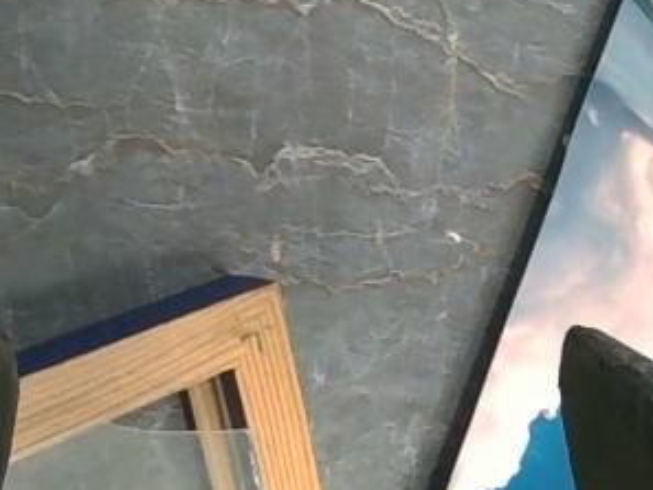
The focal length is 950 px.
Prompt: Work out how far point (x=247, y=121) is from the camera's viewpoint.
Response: 222 mm

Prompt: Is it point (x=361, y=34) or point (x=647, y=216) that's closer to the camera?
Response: point (x=361, y=34)

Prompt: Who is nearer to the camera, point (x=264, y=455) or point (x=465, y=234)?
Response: point (x=264, y=455)

